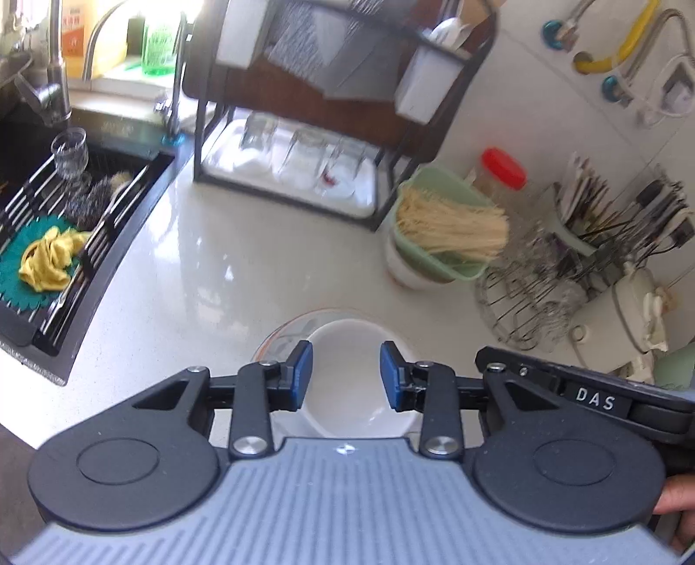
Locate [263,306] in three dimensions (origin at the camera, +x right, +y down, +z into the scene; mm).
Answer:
(-99, 40, 375)

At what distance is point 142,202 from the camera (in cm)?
38.7

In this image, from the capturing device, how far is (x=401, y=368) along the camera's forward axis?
112 millimetres

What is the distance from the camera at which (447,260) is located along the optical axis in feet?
1.329

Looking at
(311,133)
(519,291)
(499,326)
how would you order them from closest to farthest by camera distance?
(311,133) < (499,326) < (519,291)

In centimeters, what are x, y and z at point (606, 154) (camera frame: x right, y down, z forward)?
(53.5, -24.5, 47.9)

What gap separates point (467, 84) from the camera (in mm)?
311

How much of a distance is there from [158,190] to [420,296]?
0.419m

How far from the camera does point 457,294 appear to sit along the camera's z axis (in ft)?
1.657

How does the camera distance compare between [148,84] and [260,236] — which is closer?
[260,236]

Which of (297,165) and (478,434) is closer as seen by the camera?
(478,434)

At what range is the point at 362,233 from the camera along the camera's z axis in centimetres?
50.1

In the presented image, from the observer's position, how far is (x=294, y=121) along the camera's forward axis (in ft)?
1.485

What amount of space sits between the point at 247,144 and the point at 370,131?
0.193 m

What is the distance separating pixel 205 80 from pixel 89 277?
1.003ft

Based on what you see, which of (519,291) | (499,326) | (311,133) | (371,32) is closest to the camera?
(371,32)

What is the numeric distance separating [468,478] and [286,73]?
1.574ft

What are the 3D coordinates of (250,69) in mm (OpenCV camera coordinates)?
(-137, -288, 381)

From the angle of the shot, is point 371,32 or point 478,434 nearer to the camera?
point 371,32

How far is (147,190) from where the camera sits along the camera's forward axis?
1.365 ft

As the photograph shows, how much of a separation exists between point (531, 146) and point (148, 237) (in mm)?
651

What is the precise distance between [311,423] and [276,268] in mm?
222

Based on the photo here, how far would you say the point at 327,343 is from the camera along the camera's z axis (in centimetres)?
29.5
